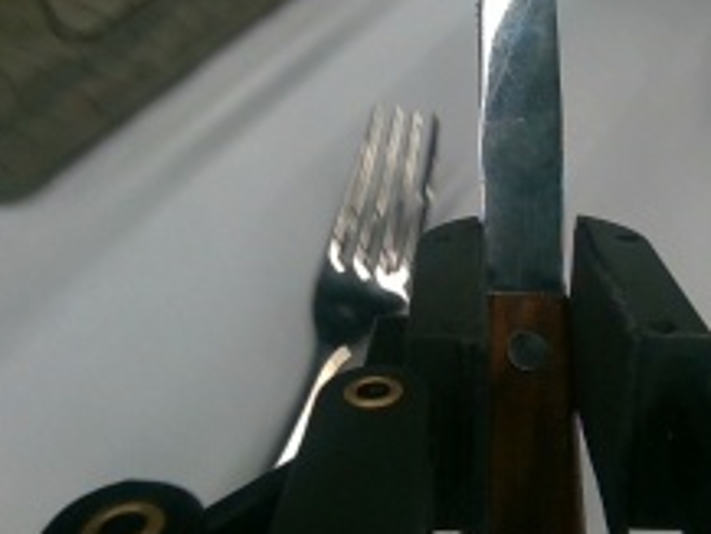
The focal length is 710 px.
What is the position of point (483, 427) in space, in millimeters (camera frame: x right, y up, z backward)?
(14, -18, -79)

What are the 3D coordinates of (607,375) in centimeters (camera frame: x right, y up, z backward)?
(2.9, -1.2, -7.9)

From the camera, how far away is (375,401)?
0.235ft

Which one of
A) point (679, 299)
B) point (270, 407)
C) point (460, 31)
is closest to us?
point (679, 299)

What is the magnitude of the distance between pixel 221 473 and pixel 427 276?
0.09 m

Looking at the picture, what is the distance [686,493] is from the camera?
2.87 inches

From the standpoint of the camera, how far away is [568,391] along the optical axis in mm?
88

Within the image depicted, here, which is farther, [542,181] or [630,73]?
[630,73]

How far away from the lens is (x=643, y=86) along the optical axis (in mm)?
216

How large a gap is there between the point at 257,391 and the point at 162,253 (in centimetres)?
4.8

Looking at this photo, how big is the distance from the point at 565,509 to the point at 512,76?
5.6 cm

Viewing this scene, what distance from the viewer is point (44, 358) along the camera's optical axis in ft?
0.58

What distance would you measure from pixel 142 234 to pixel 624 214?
0.426 feet

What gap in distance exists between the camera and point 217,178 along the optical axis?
0.21 m

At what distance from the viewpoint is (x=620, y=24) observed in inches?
9.23

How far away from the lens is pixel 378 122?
0.700 ft

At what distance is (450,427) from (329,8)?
0.654ft

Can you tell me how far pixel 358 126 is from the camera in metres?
0.21

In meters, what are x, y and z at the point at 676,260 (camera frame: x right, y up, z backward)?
(0.085, 0.002, -0.179)

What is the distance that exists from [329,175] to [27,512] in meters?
0.11

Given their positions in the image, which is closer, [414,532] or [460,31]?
[414,532]

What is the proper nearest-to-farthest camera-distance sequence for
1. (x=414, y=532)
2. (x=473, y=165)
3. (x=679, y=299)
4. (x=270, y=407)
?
(x=414, y=532)
(x=679, y=299)
(x=270, y=407)
(x=473, y=165)

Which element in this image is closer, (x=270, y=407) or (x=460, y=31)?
(x=270, y=407)
